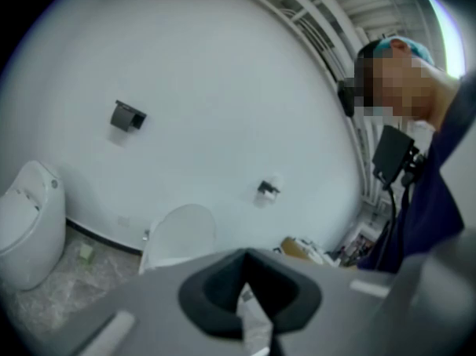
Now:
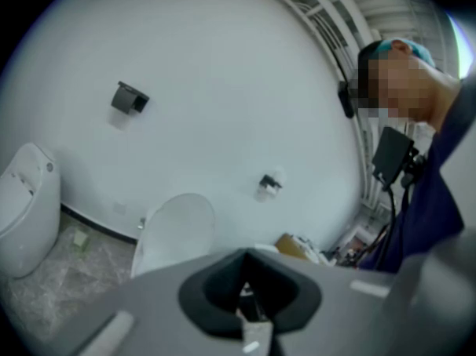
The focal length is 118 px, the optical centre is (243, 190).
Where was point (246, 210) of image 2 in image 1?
[246, 216]
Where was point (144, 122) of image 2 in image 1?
[143, 137]
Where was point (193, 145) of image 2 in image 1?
[191, 157]
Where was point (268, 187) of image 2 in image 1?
[266, 192]
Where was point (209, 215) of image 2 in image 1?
[210, 224]
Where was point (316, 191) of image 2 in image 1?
[316, 193]
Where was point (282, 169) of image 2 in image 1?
[280, 174]
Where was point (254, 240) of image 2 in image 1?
[255, 244]
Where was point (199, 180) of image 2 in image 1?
[198, 190]
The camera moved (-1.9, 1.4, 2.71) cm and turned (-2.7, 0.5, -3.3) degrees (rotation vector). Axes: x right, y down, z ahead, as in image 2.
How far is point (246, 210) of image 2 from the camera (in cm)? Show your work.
In image 1: (246, 216)
Lens distortion: small
Without the rotation = (246, 216) rotated by (2.7, -0.5, 3.3) degrees = (244, 210)
Disparity in x = 244 - 246 = -2 px, too small to triangulate
Depth by eye ~ 106.0 cm
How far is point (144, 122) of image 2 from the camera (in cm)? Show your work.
In image 1: (143, 137)
Lens distortion: too large to triangulate
Depth by eye ~ 49.5 cm
